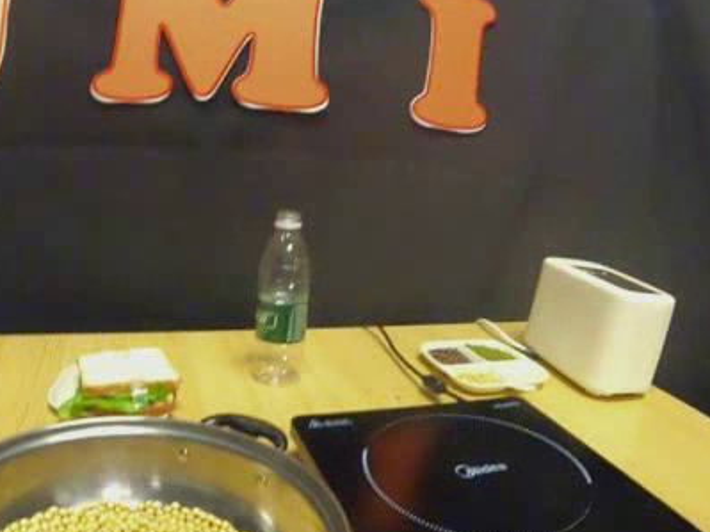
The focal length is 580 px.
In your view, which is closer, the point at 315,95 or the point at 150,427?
the point at 150,427

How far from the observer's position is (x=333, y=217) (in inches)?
36.09

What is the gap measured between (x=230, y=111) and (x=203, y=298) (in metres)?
0.340

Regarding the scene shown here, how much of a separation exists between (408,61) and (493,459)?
2.293 feet

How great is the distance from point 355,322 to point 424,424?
19.84 inches

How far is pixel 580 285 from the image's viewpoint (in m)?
0.704

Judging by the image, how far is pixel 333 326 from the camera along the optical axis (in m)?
0.978

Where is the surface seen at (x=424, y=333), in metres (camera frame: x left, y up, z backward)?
(-0.113, -0.120, -0.899)

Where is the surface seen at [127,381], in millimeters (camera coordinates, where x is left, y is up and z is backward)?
(227, -131, -527)

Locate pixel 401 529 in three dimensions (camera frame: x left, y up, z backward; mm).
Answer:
(-38, -195, -340)

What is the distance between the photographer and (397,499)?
376 mm

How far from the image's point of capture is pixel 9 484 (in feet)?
1.014

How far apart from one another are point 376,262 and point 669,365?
2.096 ft

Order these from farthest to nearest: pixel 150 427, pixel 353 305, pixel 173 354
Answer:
pixel 353 305 > pixel 173 354 > pixel 150 427

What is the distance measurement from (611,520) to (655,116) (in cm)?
82.8

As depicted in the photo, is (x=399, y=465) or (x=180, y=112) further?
(x=180, y=112)

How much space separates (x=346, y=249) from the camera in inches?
37.03

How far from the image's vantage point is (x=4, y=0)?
61.9 centimetres

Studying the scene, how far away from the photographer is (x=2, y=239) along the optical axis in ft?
2.424

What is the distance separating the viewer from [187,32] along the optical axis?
2.433ft

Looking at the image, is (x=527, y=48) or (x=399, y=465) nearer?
(x=399, y=465)

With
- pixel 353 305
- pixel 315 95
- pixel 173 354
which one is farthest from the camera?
pixel 353 305

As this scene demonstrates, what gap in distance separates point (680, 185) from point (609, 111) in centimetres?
20.9
